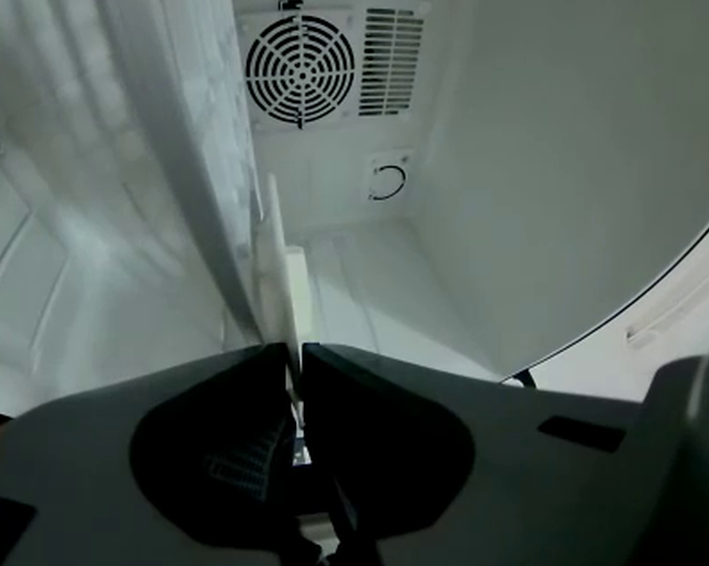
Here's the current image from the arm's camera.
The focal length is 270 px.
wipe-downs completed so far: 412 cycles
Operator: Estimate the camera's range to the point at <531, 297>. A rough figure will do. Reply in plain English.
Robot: 20 centimetres, roughly.
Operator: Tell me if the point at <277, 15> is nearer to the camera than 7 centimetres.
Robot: nope
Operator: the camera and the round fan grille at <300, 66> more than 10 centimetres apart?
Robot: yep
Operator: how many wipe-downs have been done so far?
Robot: 412 cycles
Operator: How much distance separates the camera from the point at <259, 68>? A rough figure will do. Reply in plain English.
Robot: It's 14 centimetres away.
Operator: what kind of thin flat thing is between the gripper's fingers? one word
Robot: panel
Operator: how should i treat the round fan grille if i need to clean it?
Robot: wipe it gently with the power off and don't poke anything through the slots.
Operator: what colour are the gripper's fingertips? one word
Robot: black
